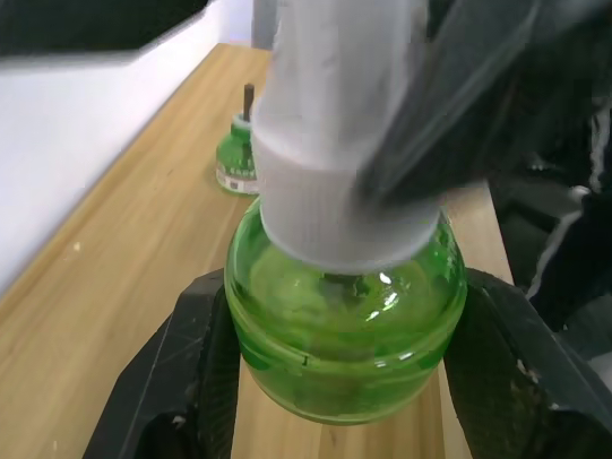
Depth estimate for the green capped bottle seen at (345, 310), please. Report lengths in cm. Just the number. 6.6
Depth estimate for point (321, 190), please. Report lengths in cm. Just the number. 5.4
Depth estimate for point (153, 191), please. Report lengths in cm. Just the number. 29.4
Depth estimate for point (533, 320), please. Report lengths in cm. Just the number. 6.8
